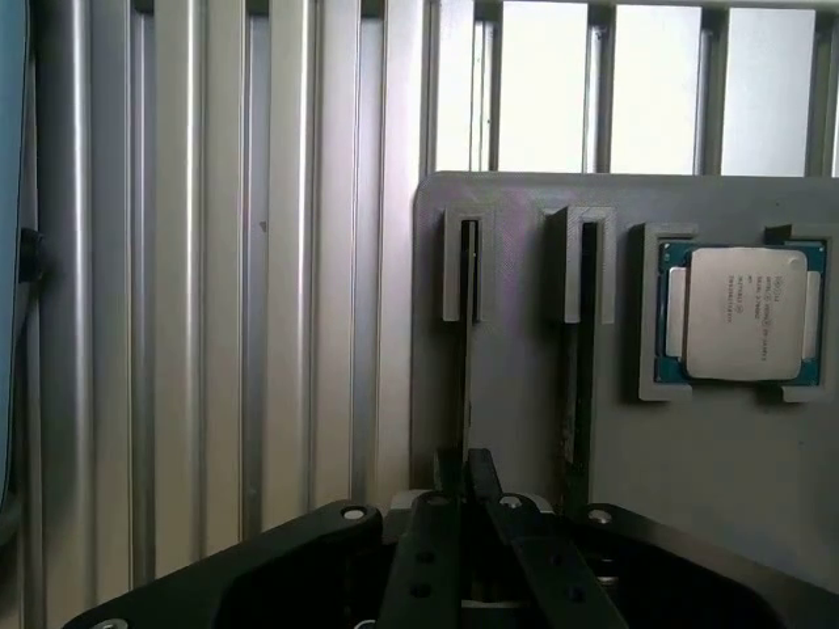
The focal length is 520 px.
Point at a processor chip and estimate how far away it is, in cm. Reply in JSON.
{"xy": [747, 291], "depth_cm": 16.1}
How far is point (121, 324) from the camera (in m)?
0.185
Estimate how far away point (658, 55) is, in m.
0.179
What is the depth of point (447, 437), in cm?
18.2
